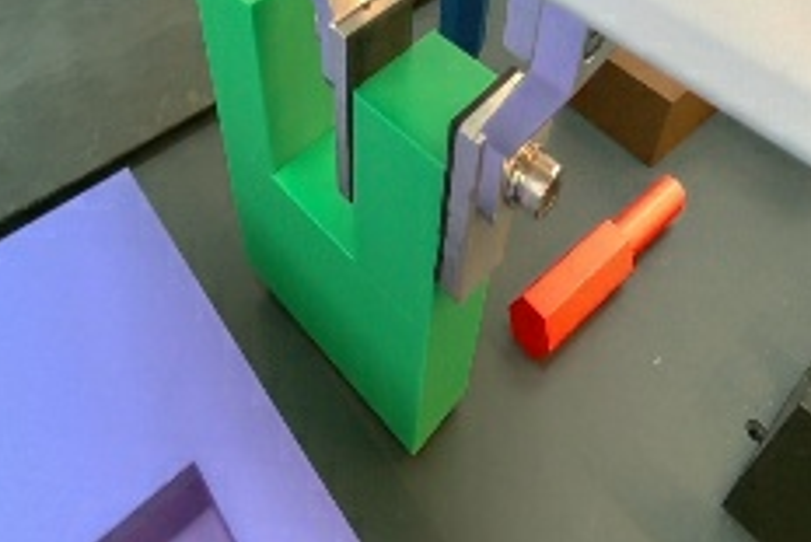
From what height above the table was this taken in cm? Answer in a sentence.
The lens's height over the table is 17.9 cm.
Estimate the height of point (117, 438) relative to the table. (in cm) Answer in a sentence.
Relative to the table, the height of point (117, 438) is 5.3 cm.
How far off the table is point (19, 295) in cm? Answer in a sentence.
Measured up from the table, point (19, 295) is at 5.4 cm.
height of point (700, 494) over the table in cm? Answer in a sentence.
Measured up from the table, point (700, 494) is at 0.0 cm.
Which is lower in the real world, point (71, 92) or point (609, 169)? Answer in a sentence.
Of point (71, 92) and point (609, 169), point (609, 169) is lower.
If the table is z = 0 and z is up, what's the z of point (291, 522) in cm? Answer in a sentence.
Measured up from the table, point (291, 522) is at 5.4 cm.
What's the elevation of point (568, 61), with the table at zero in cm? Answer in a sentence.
Relative to the table, the height of point (568, 61) is 12.8 cm.
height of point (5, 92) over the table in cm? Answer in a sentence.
Measured up from the table, point (5, 92) is at 3.8 cm.
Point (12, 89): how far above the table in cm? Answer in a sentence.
Relative to the table, the height of point (12, 89) is 3.8 cm.
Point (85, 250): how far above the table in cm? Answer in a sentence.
Point (85, 250) is 5.4 cm above the table.
